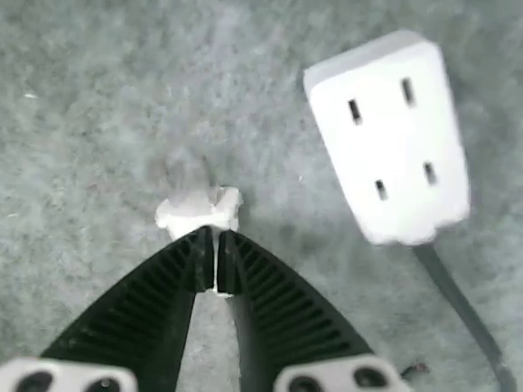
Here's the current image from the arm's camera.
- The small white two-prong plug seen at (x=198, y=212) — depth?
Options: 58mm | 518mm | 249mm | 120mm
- 120mm
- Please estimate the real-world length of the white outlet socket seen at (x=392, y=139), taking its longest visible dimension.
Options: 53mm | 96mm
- 53mm
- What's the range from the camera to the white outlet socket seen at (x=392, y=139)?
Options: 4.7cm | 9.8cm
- 9.8cm
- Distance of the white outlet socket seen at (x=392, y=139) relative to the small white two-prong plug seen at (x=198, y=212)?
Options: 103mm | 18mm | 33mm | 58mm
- 58mm
